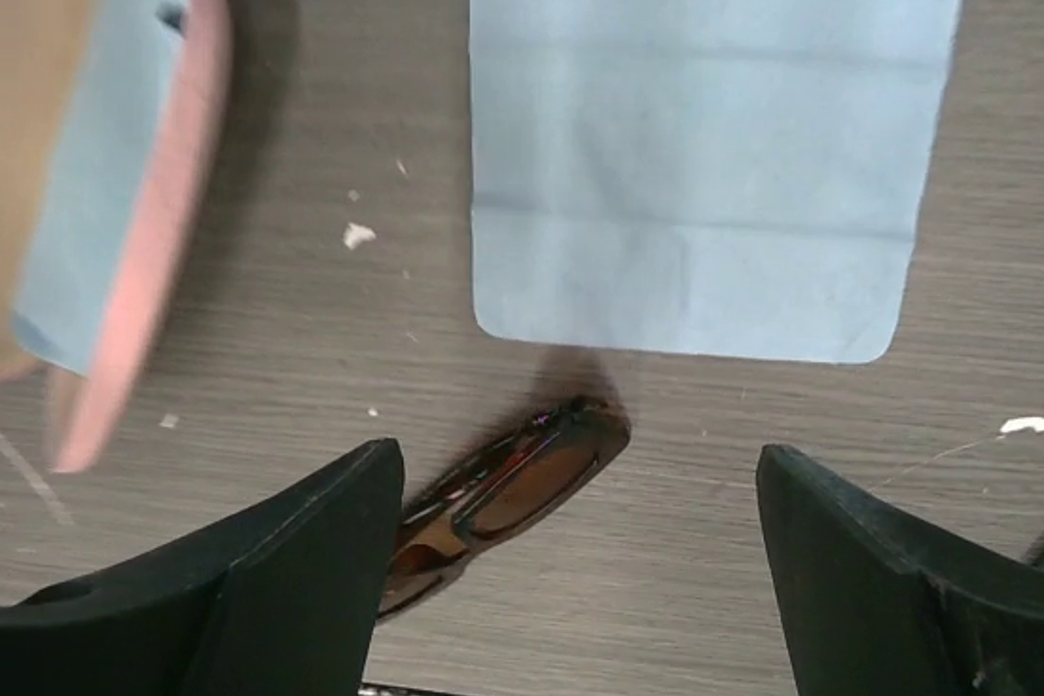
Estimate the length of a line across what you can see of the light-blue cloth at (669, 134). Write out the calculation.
Physical size ≈ 13.5 cm
Opposite edges: (474, 134), (933, 134)
Apparent size = 933 - 474 = 459 px
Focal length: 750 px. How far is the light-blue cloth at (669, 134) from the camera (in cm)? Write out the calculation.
Depth = focal length · physical size / apparent size = 750 · 13.5 / 459 = 22.1 cm
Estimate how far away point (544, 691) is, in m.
0.306
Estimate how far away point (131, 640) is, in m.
0.063
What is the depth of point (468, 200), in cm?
23.3
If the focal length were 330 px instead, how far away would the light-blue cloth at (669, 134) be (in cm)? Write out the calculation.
Depth = focal length · physical size / apparent size = 330 · 13.5 / 459 = 9.7 cm
